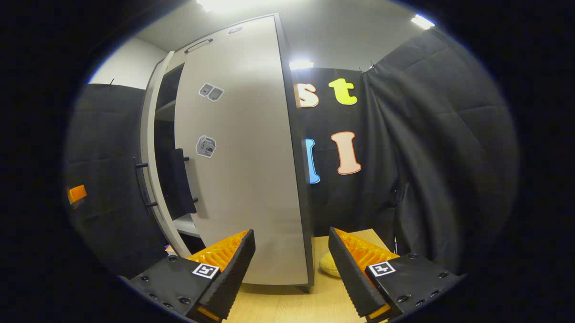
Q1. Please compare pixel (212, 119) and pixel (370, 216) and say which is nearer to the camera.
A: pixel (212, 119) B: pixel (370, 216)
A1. A

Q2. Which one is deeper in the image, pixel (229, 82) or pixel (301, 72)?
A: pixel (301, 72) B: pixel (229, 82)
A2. A

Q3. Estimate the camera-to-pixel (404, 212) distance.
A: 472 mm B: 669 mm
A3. B

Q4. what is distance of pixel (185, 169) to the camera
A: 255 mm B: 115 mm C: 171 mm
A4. A

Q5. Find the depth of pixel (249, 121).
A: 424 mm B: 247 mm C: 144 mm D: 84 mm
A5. B

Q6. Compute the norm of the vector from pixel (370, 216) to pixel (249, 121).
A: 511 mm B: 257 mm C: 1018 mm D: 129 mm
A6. C

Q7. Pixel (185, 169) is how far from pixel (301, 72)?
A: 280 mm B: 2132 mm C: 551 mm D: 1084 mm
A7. D

